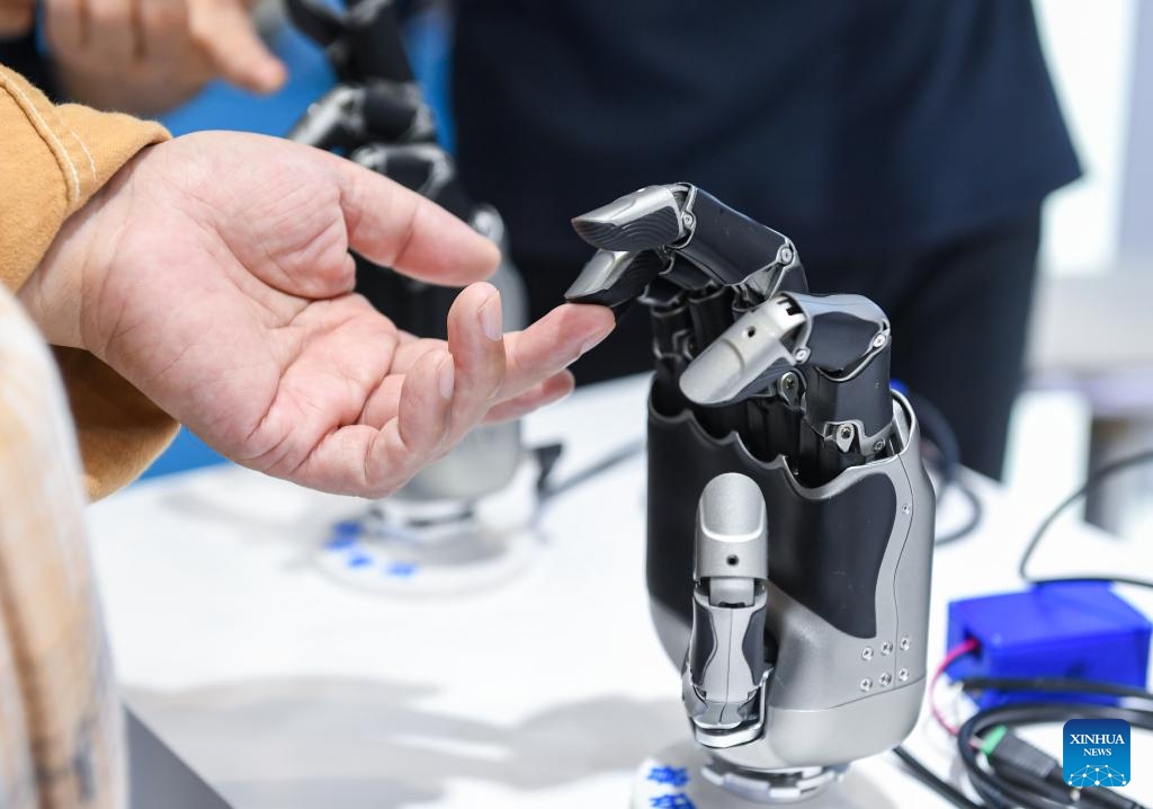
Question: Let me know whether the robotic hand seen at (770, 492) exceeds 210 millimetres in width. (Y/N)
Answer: N

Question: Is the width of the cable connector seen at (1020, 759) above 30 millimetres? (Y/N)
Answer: N

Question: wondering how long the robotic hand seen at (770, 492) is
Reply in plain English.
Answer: close to 191 millimetres

